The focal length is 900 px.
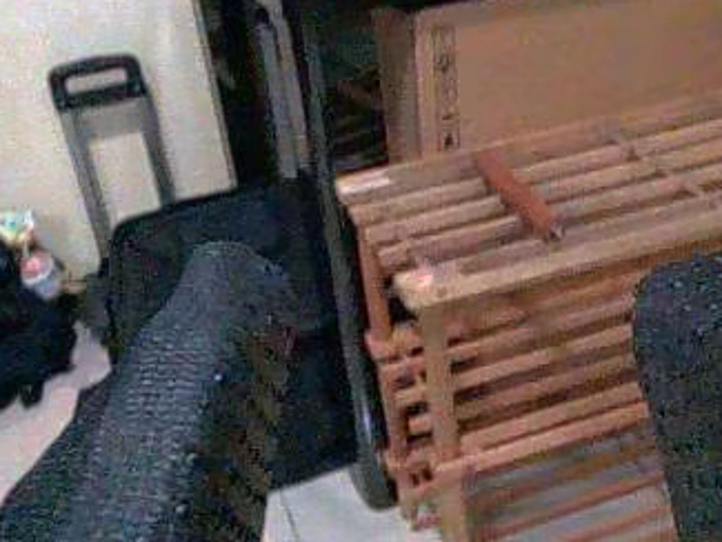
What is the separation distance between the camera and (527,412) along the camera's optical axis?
2.759 feet

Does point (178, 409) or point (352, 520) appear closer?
point (178, 409)

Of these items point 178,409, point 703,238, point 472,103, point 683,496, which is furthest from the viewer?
point 472,103

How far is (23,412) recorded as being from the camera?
4.363ft

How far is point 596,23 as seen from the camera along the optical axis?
91.1cm

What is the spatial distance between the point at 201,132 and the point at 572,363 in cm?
84.6

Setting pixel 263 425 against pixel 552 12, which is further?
pixel 552 12

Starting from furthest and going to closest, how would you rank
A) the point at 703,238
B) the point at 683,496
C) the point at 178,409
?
the point at 703,238 → the point at 683,496 → the point at 178,409

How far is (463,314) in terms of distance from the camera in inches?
30.73

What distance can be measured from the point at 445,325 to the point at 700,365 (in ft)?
2.05

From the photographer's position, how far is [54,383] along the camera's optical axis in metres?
1.38

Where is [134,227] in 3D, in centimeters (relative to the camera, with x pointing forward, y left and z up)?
(129.4, 32.5, 6.3)

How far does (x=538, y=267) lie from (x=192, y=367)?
654mm

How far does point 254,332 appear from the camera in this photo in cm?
8.8

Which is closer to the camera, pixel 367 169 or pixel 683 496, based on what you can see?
pixel 683 496

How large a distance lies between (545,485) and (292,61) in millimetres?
540

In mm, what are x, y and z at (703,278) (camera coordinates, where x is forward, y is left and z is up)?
(91, -35, -1)

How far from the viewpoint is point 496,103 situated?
92.5cm

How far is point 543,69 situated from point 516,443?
0.39 meters

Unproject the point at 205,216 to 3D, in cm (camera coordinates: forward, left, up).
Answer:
(129.0, 22.3, 7.9)

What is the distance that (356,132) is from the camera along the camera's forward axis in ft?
3.01

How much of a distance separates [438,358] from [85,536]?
0.67 metres

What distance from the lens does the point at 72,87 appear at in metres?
1.40
